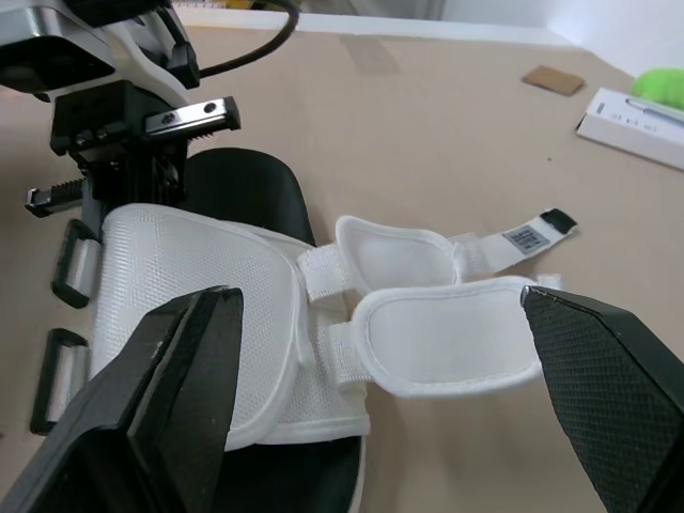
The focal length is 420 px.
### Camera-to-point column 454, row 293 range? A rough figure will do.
165 mm.

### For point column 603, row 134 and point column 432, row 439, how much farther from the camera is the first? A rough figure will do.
Estimated 254 mm.

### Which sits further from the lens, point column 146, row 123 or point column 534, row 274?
point column 534, row 274

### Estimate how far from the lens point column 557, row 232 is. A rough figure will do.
295 mm or so.

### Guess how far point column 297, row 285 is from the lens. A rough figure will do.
Estimated at 180 mm.

